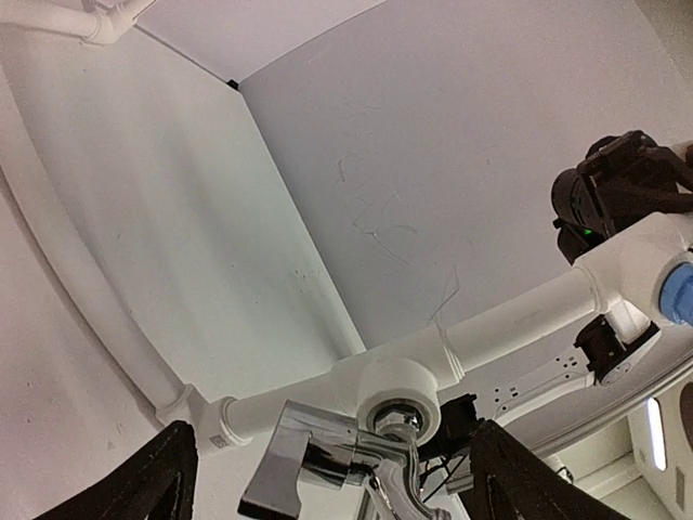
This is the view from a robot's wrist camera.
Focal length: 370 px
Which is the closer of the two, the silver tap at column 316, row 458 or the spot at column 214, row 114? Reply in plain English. Of the silver tap at column 316, row 458 and the spot at column 214, row 114, the shallower in depth is the silver tap at column 316, row 458.
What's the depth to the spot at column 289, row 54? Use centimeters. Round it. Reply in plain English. Relative to the camera, the spot at column 289, row 54 sits at a depth of 73cm.
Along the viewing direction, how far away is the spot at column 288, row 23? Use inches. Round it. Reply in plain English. Along the camera's viewing axis, the spot at column 288, row 23 is 25in out.
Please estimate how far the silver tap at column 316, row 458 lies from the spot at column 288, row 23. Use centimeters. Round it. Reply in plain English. The segment joining the silver tap at column 316, row 458 and the spot at column 288, row 23 has a length of 74cm.
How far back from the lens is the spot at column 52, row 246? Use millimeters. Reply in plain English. From the viewpoint of this photo, the spot at column 52, row 246 is 171mm away.
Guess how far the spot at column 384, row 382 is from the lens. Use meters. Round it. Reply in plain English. The camera is separated from the spot at column 384, row 382 by 0.15m.
